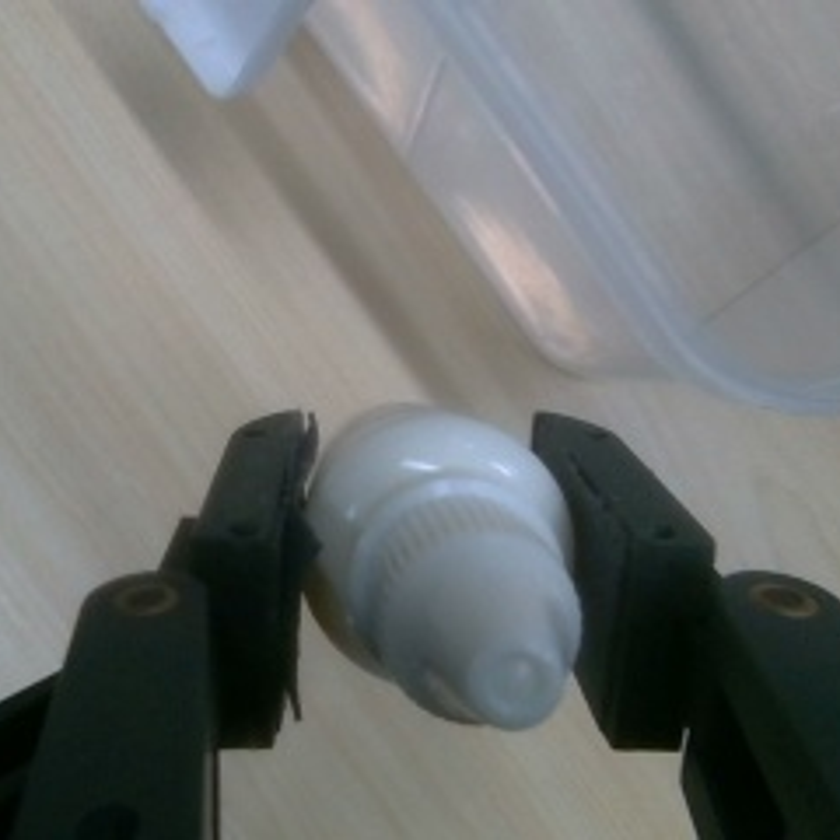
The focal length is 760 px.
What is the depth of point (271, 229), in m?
0.230
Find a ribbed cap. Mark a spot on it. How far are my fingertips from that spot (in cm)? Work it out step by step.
Where the fingertips would meet: at (405, 464), depth: about 11.2 cm
Ribbed cap: at (446, 565), depth: about 7.5 cm
Forward = object depth - fingertip depth = 7.5 - 11.2 = -3.7 cm
Right of the fingertips: about 0.1 cm
Down from the fingertips: about 0.8 cm
Straight-line distance = sqrt(forward^2 + right^2 + down^2) = sqrt((-3.7)^2 + 0.1^2 + 0.8^2) = 3.8 cm
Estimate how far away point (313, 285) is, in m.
0.232
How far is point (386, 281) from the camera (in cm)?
23.4
